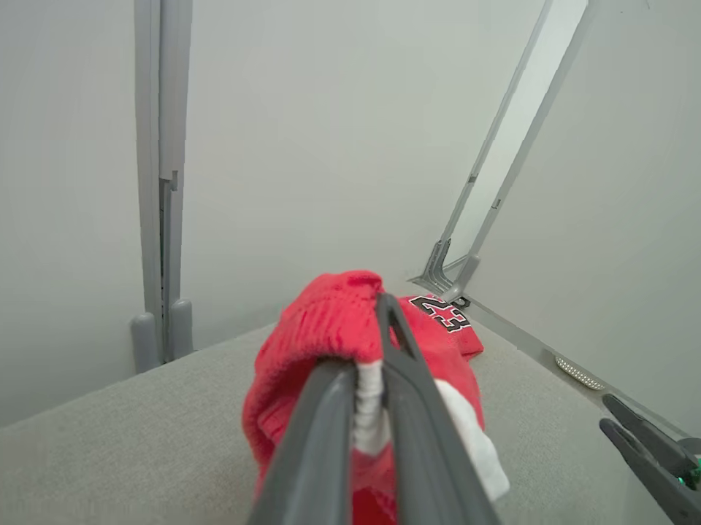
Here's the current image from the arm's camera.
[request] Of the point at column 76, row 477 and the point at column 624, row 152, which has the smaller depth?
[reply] the point at column 76, row 477
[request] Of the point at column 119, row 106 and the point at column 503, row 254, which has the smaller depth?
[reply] the point at column 119, row 106
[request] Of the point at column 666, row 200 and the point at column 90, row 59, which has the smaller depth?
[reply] the point at column 90, row 59
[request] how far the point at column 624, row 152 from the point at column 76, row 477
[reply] Around 1.022 meters.
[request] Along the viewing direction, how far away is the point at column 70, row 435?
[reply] 0.350 meters from the camera.
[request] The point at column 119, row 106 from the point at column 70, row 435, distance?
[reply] Close to 0.327 meters.
